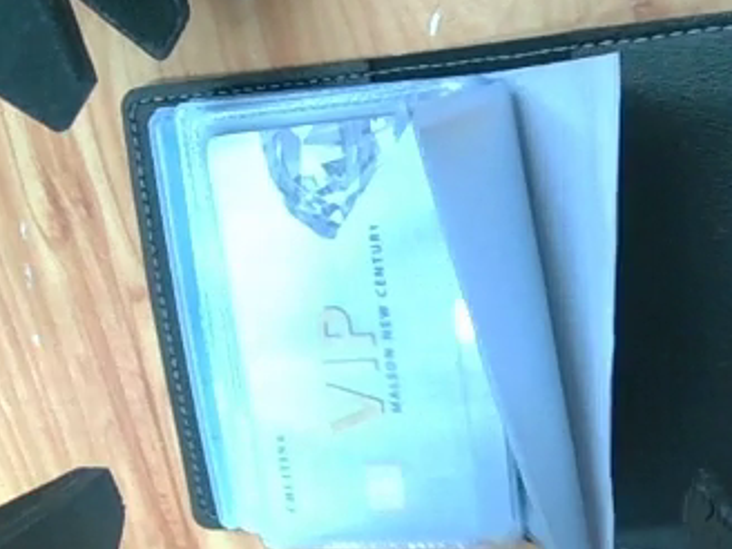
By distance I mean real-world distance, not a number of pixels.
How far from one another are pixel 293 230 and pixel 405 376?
0.120 ft

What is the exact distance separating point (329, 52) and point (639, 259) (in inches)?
3.02

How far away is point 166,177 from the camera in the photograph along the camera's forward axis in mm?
207

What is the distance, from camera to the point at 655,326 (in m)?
0.175

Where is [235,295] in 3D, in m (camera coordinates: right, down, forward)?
(-0.026, 0.005, 0.201)

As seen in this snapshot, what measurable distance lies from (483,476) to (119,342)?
0.099 meters

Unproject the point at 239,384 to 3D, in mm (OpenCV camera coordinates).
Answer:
(-26, 24, 205)

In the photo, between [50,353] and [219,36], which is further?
[50,353]

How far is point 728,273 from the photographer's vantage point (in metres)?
0.167

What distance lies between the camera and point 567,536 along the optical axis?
0.498 ft

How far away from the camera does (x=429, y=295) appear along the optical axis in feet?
0.615

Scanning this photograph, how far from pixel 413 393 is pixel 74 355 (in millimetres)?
97

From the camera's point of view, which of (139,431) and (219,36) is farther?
(139,431)

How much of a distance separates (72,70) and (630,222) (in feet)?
0.321

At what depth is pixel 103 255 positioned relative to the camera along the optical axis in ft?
0.769

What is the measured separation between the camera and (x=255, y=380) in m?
0.202

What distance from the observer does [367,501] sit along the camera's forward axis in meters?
0.200

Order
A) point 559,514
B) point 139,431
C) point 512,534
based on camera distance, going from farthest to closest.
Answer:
point 139,431, point 512,534, point 559,514

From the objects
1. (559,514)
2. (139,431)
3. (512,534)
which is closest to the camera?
(559,514)

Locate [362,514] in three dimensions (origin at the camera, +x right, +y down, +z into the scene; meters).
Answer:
(-0.001, 0.051, 0.201)

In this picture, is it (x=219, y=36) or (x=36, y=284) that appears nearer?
(x=219, y=36)

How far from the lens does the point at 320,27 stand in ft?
0.661
